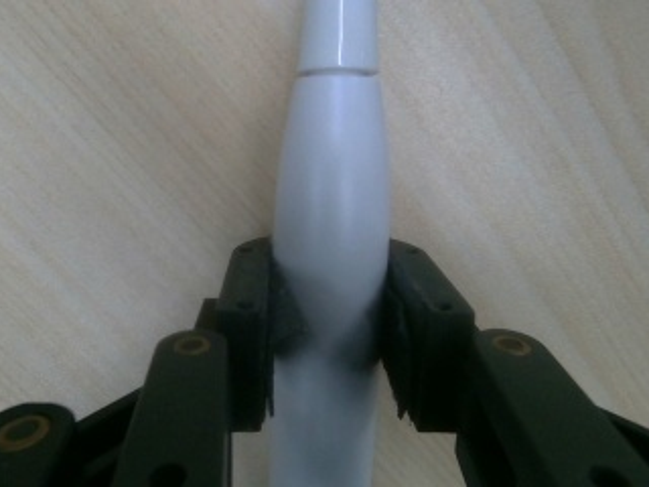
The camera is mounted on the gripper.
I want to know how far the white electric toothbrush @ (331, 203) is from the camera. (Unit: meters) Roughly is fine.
roughly 0.08m

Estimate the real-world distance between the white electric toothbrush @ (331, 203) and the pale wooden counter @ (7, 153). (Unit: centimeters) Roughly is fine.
roughly 8cm

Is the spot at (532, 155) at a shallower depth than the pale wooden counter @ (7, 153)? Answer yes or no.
no

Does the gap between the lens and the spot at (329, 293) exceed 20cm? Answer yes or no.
no

